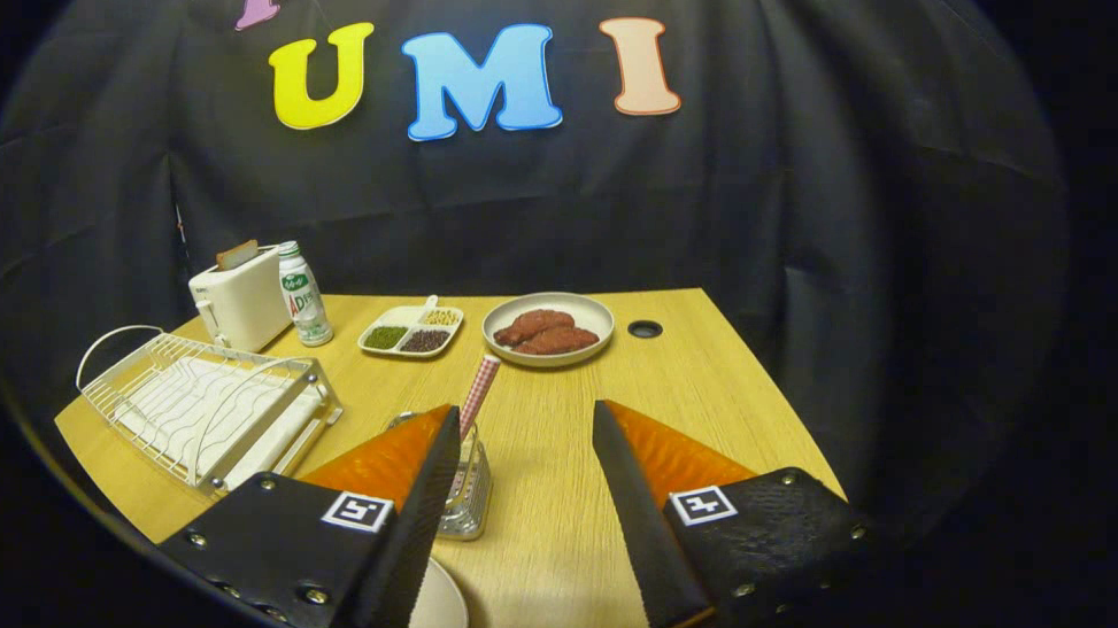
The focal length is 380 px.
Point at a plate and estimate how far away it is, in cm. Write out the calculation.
Pixel: (592, 315)
Edge pixels: (483, 329), (613, 329)
Apparent size = 613 - 483 = 130 px
Physical size ≈ 20.2 cm
Distance from the camera = focal length * physical size / apparent size = 380 * 20.2 / 130 = 59.0 cm
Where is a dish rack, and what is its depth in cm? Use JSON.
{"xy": [245, 406], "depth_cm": 36.6}
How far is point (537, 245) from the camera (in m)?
0.86
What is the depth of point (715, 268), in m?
0.88
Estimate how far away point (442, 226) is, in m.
0.84
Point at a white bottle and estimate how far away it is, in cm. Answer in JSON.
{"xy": [295, 278], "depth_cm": 51.2}
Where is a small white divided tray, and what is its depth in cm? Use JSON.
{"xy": [403, 318], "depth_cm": 62.4}
